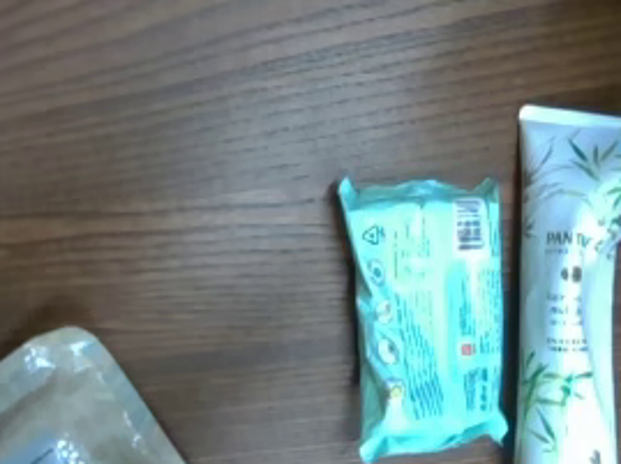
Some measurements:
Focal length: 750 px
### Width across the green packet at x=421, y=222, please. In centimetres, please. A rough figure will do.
7cm

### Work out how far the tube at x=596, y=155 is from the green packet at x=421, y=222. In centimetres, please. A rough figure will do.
9cm

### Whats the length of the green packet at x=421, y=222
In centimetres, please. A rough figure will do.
12cm

